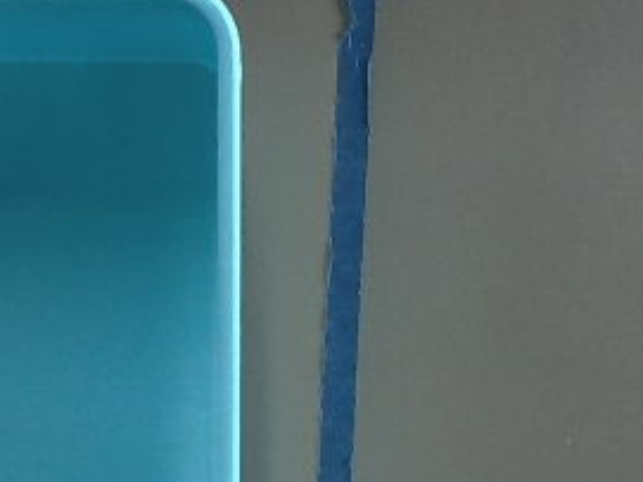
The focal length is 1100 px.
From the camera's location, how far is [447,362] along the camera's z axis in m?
0.325

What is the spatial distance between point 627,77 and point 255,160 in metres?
0.111

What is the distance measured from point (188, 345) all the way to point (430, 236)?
7.7 centimetres

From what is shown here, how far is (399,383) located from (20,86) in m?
0.140

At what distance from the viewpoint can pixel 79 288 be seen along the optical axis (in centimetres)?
32.1

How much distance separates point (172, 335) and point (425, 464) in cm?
8.4

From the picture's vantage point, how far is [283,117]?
318 mm

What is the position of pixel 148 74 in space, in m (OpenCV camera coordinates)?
(-0.050, -0.048, 0.314)

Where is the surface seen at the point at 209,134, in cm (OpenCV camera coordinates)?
(-3.2, -3.1, 31.6)

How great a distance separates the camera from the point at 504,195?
1.050ft

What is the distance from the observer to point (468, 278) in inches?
12.70

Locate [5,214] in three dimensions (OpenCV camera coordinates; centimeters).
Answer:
(-9.1, -0.8, 31.9)

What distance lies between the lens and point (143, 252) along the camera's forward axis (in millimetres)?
320

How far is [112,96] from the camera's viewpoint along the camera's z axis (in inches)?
12.41

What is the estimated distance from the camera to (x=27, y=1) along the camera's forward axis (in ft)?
0.723

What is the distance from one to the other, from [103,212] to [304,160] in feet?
0.198

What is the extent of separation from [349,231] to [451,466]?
0.250 feet

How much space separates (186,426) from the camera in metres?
0.325
